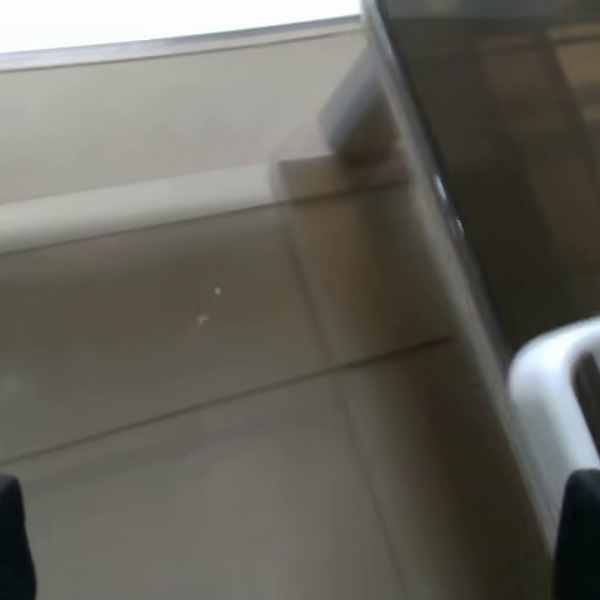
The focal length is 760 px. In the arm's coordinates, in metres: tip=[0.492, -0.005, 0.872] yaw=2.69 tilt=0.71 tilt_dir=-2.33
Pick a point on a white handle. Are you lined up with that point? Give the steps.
White handle: pixel (551, 385)
Where the gripper would land if it went straight down: (160, 504)
Error right in the image ≈ 0.056 m
Error up in the image ≈ 0.019 m
Image right, in the arm's axes = (cos(yaw), sin(yaw)) = (cos(2.69), sin(2.69)) = (-0.900, 0.436)
Image up, in the arm's axes = (-sin(yaw), cos(yaw)) = (-0.436, -0.900)
Move = error right · image right + error up · image up = 0.056 · (-0.900, 0.436) + 0.019 · (-0.436, -0.900) = (-0.059, 0.007) m
Target = tip + move = (0.492, -0.005) + (-0.059, 0.007) = (0.433, 0.002) m
Length of the move = √((-0.059)² + 0.007²) = 0.059 m
Lined up (within 0.02 m)? 0.059 ≥ 0.02, so no
